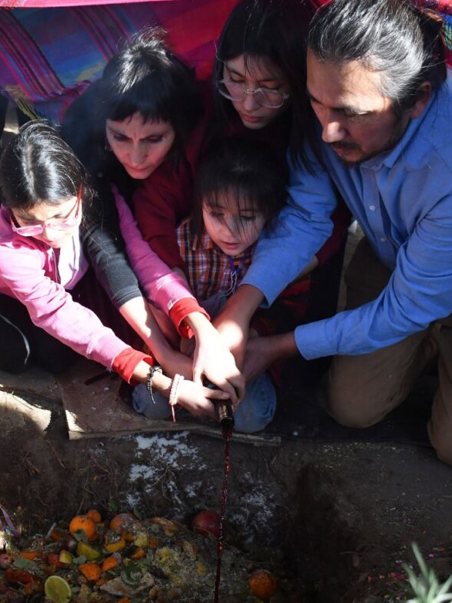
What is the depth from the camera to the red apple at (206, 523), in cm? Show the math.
Edge pixels: (191, 523), (220, 523)
Actual size across the line of sight: about 11.3 cm
Size in the image = 220 - 191 = 29 px
Focal length: about 730 px
Depth = focal length * actual size / size in the image = 730 * 11.3 / 29 = 284.4 cm
